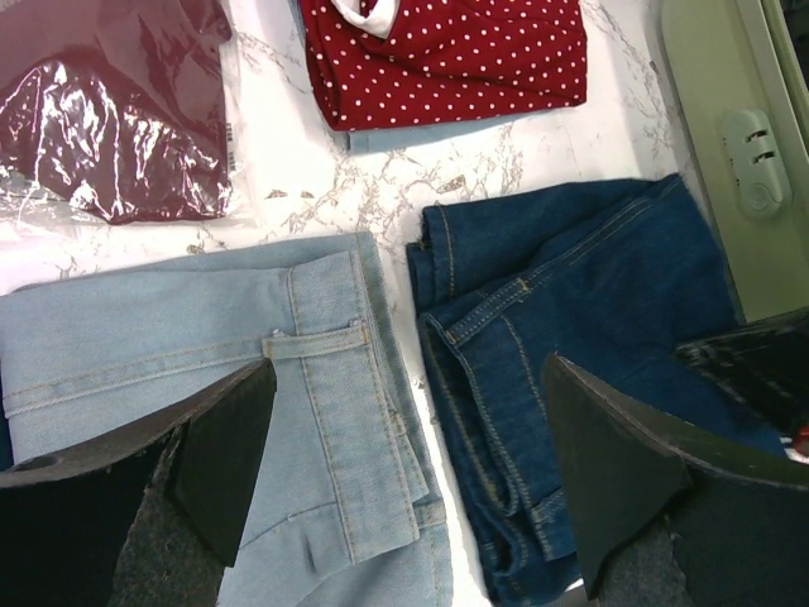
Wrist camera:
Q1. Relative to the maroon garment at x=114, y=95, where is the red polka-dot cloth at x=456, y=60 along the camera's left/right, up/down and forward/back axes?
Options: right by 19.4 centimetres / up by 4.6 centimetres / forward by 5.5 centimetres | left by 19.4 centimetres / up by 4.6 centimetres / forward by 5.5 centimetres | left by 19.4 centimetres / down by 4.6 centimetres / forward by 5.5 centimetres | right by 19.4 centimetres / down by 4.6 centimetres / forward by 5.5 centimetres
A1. right by 19.4 centimetres / up by 4.6 centimetres / forward by 5.5 centimetres

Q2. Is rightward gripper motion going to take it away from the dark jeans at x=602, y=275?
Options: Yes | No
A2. No

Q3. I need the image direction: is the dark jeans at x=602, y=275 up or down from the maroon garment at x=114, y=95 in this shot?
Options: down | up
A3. down

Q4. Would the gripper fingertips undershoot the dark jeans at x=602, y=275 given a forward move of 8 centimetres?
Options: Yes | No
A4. Yes

